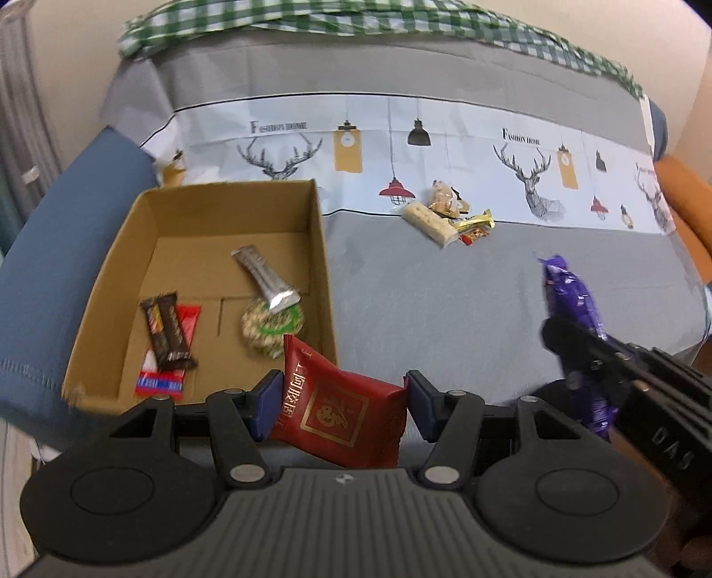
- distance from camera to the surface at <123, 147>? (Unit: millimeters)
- ~487 millimeters
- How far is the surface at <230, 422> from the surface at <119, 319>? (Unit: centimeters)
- ~39.1 centimeters
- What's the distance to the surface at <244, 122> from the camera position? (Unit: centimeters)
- ~62.6 centimeters
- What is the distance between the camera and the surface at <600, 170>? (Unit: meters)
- ~0.729 meters
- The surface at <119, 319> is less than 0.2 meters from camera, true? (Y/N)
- N
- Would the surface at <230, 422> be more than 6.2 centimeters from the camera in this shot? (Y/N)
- Y
